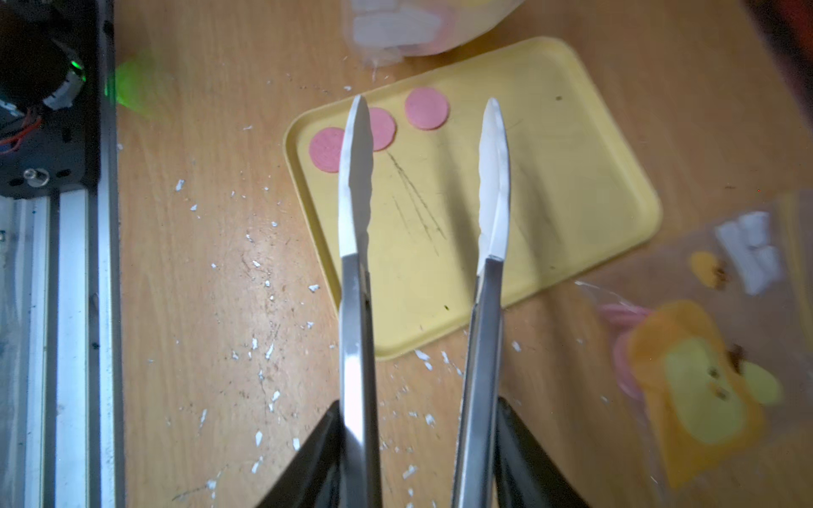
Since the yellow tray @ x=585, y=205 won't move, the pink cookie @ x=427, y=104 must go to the right in the image to meet it.
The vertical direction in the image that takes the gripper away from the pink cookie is down.
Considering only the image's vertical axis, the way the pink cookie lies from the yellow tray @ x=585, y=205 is up.
